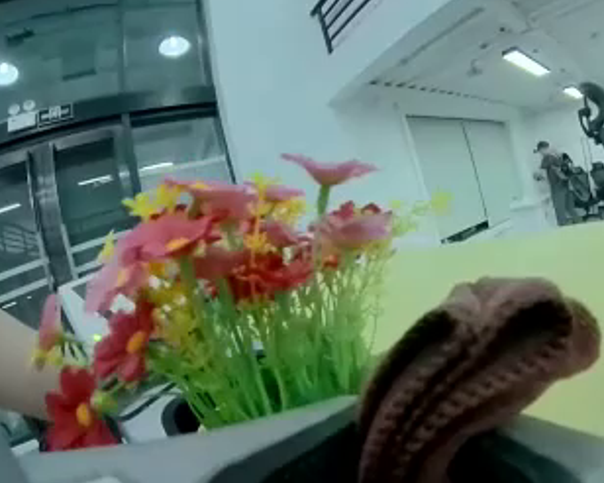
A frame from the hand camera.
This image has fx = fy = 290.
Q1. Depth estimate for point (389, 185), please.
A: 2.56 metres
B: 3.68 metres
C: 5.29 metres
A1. B

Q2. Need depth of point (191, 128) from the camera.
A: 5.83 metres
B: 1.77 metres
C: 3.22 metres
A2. C

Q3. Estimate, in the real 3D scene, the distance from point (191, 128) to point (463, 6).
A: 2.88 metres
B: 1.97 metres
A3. A

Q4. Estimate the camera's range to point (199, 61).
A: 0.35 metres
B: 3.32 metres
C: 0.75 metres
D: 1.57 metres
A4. B

